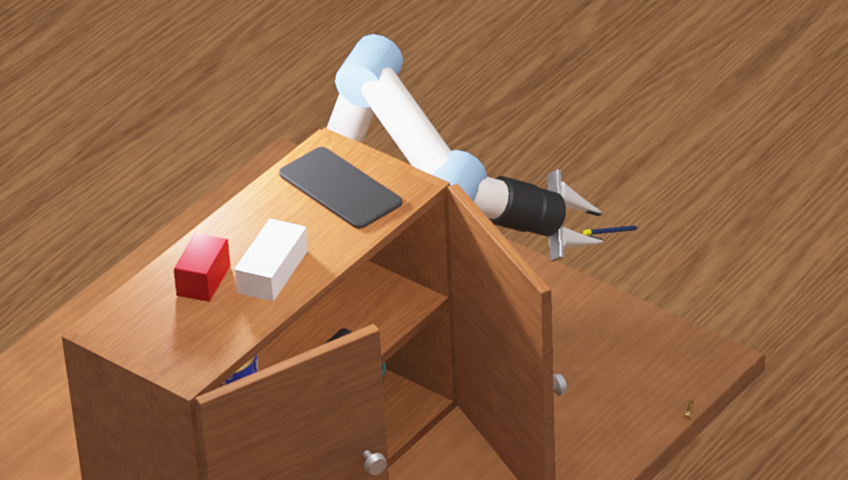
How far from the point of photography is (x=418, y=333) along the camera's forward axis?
4388mm

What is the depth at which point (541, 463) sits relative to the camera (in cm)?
421.8

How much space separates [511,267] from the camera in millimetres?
4094

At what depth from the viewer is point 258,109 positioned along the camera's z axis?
6185mm

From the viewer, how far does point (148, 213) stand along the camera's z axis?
5.960 m

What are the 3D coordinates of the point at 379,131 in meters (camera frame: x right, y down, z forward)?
(-0.080, -0.195, 6.118)

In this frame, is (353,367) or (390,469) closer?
(353,367)

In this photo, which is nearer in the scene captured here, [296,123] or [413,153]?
[413,153]

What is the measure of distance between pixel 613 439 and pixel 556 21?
210.0 cm

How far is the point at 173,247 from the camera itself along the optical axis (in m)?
4.129

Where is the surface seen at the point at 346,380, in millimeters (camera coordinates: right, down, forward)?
(-91, 166, 4010)

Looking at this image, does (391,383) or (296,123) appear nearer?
(391,383)

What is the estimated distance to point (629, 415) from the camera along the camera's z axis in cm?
440.5

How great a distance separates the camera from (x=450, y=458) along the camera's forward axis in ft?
14.286

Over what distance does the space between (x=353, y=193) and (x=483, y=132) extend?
1934 mm

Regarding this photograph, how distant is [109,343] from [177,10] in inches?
98.85

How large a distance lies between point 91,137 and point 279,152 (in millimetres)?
1328
